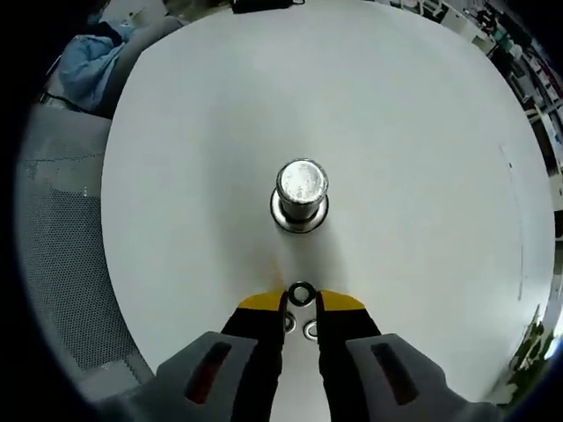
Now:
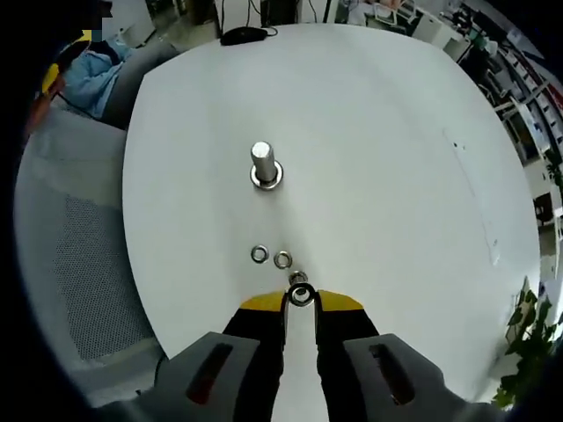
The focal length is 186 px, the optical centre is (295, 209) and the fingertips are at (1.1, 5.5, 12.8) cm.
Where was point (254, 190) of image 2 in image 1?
[276, 227]
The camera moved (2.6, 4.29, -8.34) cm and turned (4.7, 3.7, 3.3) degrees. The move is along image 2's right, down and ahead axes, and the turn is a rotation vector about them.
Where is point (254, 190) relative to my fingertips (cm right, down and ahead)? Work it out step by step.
In image 1: (276, 227)
Lens distortion: small
Without the rotation = (276, 227) rotated by (-4.7, -3.7, -3.3) degrees = (265, 244)
Parallax in y = 244 - 190 = 54 px
Pixels from centre = 244 - 209 = 35 px
Depth = (focal length · move down - pixels from centre · move ahead) / parallax = (186 · 4.29 - 35 · (-8.34)) / 54 = (797.94 - (-291.9)) / 54 = 1089.84 / 54 = 20.2 cm
Right of the camera = (x - centre x) · depth / focal length = (254 - 295) · 20.2 / 186 = -4.5 cm
Down from the camera = (y - centre y) · depth / focal length = (190 - 209) · 20.2 / 186 = -2.1 cm
From the fingertips = (right, down, depth) - fingertips = (-4.5, -2.1, 20.2) - (1.1, 5.5, 12.8) = (-5.6, -7.6, 7.4) cm
Would the fingertips close on that exact spot? no
